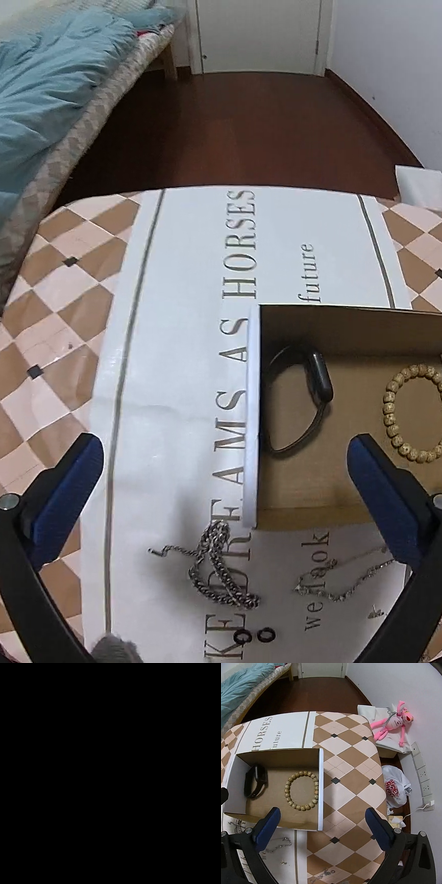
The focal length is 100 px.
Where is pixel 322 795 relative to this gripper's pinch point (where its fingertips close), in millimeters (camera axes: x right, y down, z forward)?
(-1, -15, 3)

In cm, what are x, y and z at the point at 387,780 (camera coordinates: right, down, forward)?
(34.3, 3.8, 56.8)

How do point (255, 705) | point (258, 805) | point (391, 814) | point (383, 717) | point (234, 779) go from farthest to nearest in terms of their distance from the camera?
point (255, 705) > point (383, 717) > point (391, 814) > point (258, 805) > point (234, 779)

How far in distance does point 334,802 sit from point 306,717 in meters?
0.25

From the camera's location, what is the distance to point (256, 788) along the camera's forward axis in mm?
168

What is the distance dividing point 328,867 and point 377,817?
0.538ft

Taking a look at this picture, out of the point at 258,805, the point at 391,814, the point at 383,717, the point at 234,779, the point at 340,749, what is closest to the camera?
the point at 234,779

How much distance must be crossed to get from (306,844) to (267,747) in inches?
9.71

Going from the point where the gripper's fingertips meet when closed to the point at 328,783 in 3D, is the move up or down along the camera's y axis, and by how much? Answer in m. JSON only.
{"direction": "up", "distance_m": 0.023}

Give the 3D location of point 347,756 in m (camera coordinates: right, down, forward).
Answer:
(0.038, -0.040, 0.238)

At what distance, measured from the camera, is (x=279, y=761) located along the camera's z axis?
18.3cm

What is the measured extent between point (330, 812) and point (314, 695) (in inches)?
55.01

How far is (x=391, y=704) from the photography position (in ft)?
2.05

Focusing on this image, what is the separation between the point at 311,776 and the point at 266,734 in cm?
19.2

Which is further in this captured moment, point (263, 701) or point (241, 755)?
point (263, 701)

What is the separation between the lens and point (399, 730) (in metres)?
0.59

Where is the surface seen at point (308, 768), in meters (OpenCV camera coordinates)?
(-0.047, -0.011, 0.212)

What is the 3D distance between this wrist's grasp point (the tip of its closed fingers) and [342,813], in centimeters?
7.9

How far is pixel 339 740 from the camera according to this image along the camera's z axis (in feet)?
0.83

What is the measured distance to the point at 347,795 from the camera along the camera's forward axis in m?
0.20

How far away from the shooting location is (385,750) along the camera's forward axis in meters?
0.63

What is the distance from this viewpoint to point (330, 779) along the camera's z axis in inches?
8.39

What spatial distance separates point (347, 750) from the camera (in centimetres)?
24.4

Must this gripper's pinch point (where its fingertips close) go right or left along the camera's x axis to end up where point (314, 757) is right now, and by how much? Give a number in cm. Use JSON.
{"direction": "left", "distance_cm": 2.0}

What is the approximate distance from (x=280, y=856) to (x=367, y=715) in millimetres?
894

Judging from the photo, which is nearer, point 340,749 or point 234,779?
point 234,779

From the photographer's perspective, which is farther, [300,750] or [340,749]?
[340,749]
